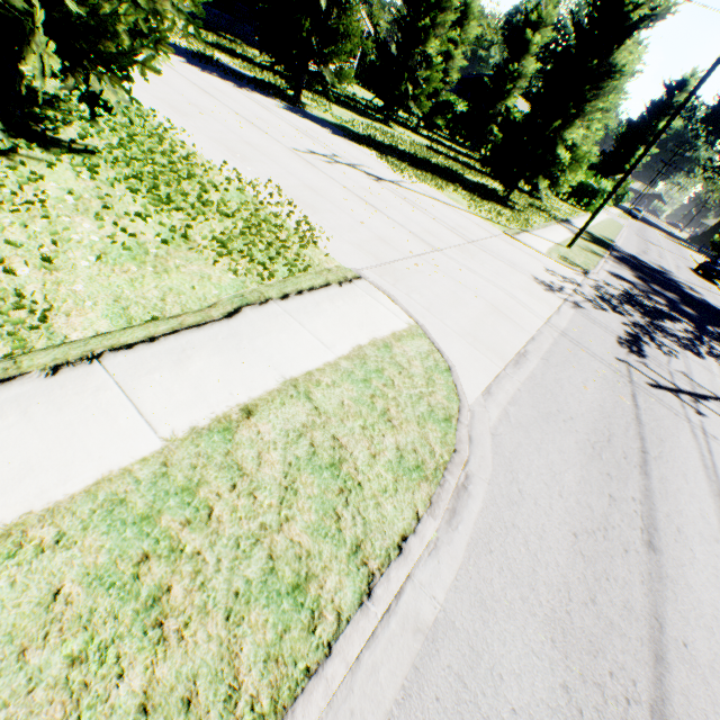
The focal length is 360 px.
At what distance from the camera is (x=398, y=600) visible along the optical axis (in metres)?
2.87

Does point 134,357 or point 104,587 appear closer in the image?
point 104,587

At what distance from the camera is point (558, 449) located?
5098 millimetres

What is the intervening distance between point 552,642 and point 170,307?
16.6 feet

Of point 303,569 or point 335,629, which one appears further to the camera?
point 303,569

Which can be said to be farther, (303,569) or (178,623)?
(303,569)

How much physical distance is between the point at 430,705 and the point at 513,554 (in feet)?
5.26

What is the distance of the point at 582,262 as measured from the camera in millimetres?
15344

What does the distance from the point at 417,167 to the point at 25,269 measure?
1718cm

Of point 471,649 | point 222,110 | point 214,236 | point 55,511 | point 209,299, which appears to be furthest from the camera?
point 222,110

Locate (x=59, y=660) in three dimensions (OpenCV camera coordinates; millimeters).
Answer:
(-1587, 1587, 1898)

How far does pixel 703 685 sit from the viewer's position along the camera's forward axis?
3320 millimetres

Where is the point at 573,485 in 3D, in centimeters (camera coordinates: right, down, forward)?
(275, 162, 465)

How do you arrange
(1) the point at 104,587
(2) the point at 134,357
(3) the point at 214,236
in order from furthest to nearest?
(3) the point at 214,236 > (2) the point at 134,357 > (1) the point at 104,587

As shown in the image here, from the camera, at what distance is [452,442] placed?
425cm

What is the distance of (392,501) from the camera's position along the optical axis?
3365 mm

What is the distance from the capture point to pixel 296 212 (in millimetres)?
7762

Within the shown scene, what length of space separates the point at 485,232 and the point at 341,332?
10.3m

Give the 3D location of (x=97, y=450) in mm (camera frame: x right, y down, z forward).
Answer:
(-1984, 684, 2719)

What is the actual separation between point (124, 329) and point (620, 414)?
25.9 ft

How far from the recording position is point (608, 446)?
5.66 m

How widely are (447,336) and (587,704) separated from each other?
15.0 feet

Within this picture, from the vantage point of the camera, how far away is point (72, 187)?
5.25 m
